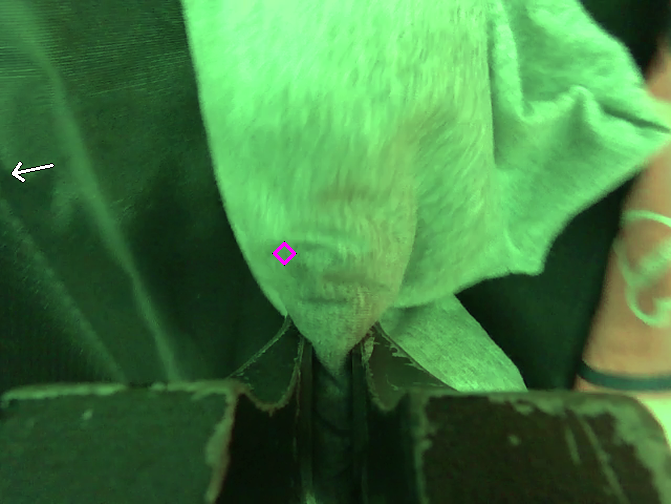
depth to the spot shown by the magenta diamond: 0.10 m.
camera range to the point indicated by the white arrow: 0.11 m.
